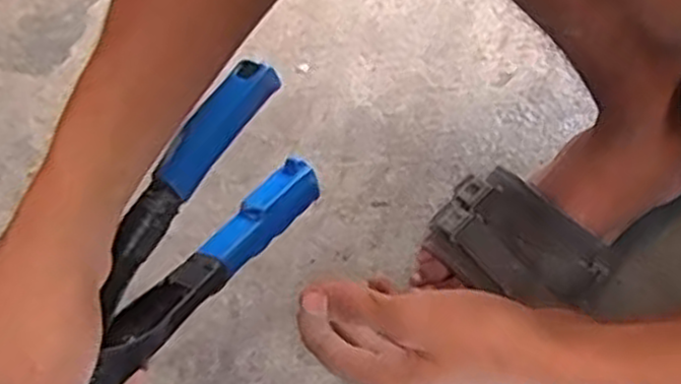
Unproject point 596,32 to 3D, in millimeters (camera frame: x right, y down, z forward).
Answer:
(114, -71, 341)

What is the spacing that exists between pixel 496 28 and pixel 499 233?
280 mm

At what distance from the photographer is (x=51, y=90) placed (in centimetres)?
72.1

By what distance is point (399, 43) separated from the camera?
2.318 feet

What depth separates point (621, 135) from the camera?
0.46m

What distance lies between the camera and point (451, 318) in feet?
1.15

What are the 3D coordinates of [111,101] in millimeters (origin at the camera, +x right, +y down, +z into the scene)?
(-93, -37, 350)

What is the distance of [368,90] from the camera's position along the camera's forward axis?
67.3cm

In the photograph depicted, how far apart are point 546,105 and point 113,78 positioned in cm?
38.9

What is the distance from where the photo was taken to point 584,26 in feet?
1.10

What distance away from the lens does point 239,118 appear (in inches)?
16.53

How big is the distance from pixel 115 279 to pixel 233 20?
13.1 cm

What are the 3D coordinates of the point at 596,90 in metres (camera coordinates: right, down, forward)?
(0.142, -0.056, 0.422)

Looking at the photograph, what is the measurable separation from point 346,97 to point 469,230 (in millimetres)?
220

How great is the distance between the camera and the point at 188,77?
36.9cm

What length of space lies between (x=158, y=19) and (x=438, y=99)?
13.41 inches

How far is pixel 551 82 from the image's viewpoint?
0.65 m
